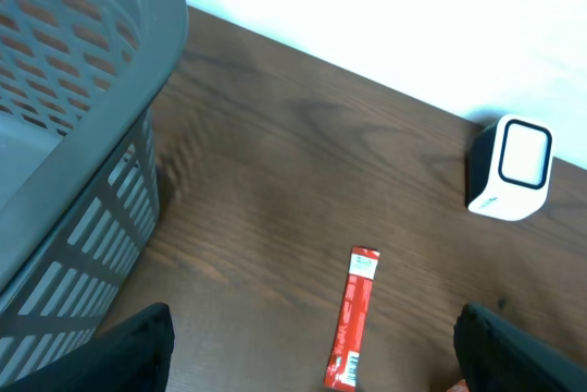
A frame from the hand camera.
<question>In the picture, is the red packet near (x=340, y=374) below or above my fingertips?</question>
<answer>below</answer>
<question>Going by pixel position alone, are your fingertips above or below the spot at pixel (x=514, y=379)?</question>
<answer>above</answer>
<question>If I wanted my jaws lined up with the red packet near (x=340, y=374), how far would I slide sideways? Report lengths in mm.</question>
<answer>right: 30</answer>
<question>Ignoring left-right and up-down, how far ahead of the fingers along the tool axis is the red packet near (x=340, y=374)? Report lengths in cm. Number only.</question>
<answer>18.5</answer>
